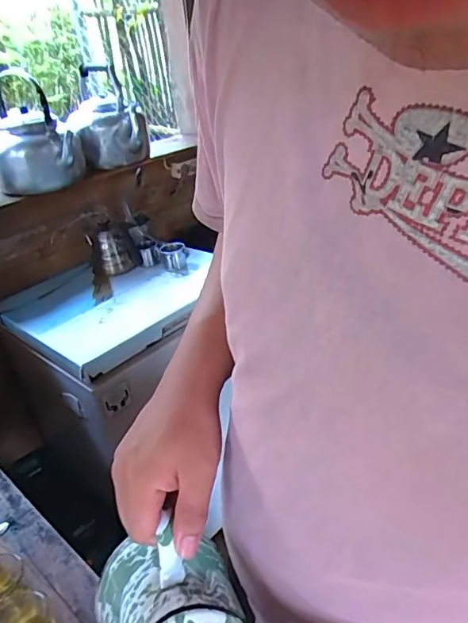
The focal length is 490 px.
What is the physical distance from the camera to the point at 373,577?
27.7 cm

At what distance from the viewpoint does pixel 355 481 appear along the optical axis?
0.268 m

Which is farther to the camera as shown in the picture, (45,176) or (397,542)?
(45,176)

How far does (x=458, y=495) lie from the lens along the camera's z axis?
0.707 feet

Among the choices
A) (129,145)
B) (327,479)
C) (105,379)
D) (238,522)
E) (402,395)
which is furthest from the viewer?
(129,145)

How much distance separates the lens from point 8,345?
1.533 meters

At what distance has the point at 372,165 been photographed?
0.704ft

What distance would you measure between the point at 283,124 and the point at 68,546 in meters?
0.607

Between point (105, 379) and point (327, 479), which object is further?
point (105, 379)

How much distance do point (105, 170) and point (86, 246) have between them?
0.261 metres

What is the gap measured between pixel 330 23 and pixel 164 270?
44.76 inches

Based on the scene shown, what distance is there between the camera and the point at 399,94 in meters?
0.197

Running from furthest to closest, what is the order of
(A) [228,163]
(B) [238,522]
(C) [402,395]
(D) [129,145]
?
(D) [129,145]
(B) [238,522]
(A) [228,163]
(C) [402,395]

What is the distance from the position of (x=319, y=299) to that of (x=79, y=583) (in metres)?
0.529

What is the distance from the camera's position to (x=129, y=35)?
8.182 feet

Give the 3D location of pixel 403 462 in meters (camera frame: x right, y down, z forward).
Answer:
(0.082, 0.073, 0.237)

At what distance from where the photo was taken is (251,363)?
0.327 metres

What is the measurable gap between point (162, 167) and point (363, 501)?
1.524m

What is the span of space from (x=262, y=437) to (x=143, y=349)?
2.679 ft

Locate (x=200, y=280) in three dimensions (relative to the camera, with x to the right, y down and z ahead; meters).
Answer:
(-0.094, -0.085, 1.352)

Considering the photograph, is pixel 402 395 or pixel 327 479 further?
pixel 327 479

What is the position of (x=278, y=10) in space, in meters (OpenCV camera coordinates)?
(0.023, -0.160, 0.259)

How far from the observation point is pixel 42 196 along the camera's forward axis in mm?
1278
